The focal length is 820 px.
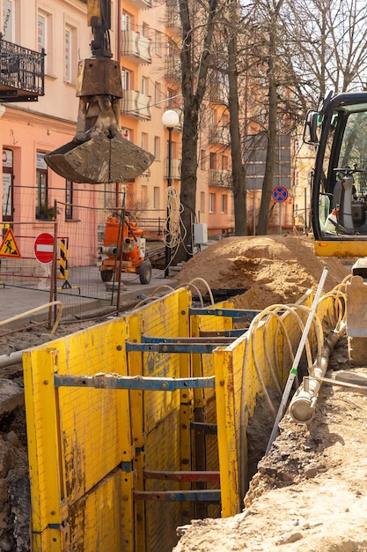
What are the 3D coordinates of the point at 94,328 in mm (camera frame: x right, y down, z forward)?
(-716, 422, 6621)

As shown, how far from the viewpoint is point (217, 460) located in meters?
9.77

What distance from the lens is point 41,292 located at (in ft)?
48.1

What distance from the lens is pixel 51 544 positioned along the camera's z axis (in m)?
5.81

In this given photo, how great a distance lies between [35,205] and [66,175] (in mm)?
12935

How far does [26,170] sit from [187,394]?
13952mm

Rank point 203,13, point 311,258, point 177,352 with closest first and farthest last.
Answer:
point 177,352
point 311,258
point 203,13

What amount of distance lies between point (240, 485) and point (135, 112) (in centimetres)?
3384

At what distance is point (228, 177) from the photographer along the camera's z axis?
47094mm

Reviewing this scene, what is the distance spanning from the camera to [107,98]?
8.41m

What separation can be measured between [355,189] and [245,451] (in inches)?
159

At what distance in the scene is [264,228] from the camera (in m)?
28.5

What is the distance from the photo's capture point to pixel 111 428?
22.5 feet

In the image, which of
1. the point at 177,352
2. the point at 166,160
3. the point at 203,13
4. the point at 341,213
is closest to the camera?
the point at 177,352

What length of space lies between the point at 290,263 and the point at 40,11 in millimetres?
11484

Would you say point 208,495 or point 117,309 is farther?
point 117,309

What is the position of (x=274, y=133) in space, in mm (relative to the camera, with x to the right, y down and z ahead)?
(2985, -4680, 27047)

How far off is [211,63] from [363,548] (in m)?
21.9

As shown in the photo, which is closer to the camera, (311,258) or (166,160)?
(311,258)

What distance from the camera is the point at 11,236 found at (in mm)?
13172

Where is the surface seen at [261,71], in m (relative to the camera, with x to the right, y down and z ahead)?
(2.59, -6.74, 27.17)

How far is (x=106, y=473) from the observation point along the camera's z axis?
6785 mm

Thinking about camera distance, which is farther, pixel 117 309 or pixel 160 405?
pixel 117 309
